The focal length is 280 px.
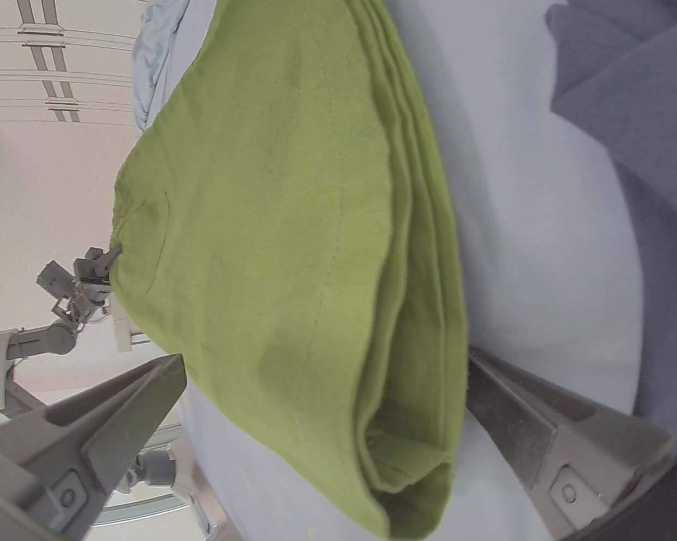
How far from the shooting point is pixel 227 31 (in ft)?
0.385

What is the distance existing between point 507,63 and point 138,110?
3.734ft

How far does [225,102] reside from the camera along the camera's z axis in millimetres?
133

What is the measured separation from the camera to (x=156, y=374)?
0.254ft

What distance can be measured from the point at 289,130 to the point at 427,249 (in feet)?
0.217

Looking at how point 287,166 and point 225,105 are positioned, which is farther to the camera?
point 225,105

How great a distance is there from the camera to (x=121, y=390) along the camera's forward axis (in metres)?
0.063

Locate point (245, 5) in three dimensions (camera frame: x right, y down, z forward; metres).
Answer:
(-0.047, -0.141, 0.104)

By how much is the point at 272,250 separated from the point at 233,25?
0.433 ft

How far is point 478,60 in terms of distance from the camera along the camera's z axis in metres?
0.054

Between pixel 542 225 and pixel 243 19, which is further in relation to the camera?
pixel 243 19

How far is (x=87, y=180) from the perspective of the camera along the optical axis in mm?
1972

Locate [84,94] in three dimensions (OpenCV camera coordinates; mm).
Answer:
(-1668, -1095, 1167)

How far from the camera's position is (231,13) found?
10.9 cm

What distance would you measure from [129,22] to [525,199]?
1.599 meters

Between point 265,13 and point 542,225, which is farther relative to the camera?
point 265,13

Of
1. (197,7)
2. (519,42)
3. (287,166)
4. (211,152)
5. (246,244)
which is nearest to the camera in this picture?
(519,42)

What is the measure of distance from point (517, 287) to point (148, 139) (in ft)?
1.060

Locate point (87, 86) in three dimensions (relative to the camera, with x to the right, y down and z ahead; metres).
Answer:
(-1.554, -1.089, 1.090)

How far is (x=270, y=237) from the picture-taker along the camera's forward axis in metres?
0.106

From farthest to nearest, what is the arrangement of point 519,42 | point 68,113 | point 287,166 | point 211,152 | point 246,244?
1. point 68,113
2. point 211,152
3. point 246,244
4. point 287,166
5. point 519,42

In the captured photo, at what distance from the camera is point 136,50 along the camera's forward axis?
537 millimetres

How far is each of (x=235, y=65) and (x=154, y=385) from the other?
0.157 m
